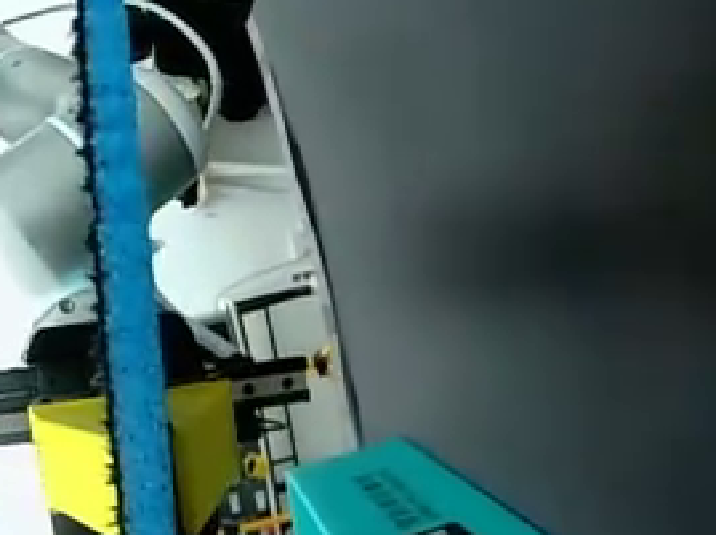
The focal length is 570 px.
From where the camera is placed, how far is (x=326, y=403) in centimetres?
325.4

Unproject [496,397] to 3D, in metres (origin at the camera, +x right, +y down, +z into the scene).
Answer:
(0.123, 0.105, 0.466)

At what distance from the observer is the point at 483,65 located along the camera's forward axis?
15.08 inches

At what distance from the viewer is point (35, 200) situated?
0.29m

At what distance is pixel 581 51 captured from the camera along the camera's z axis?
290mm

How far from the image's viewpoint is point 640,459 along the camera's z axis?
301mm

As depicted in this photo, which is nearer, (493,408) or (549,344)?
(549,344)

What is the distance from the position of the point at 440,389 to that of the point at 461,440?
0.06 metres

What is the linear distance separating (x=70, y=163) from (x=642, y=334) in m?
0.35

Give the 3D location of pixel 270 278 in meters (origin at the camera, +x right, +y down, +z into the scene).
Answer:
(-0.494, 0.060, 3.143)

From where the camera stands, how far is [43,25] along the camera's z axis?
110.23 inches

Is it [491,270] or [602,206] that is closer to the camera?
[602,206]

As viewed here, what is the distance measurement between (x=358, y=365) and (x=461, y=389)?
316mm

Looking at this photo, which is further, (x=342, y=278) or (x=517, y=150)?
(x=342, y=278)

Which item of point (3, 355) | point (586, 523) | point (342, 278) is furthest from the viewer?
point (3, 355)

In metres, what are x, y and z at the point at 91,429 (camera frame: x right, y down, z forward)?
(-0.052, 0.032, 0.099)

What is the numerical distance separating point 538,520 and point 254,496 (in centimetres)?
254.4

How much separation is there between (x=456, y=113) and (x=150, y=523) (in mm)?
421

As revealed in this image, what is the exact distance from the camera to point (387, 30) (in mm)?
496

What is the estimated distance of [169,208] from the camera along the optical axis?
2950 mm

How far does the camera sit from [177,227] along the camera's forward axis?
2.96 metres

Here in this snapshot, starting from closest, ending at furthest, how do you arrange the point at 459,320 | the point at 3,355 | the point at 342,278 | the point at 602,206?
the point at 602,206
the point at 459,320
the point at 342,278
the point at 3,355

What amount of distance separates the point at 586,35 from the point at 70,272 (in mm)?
337
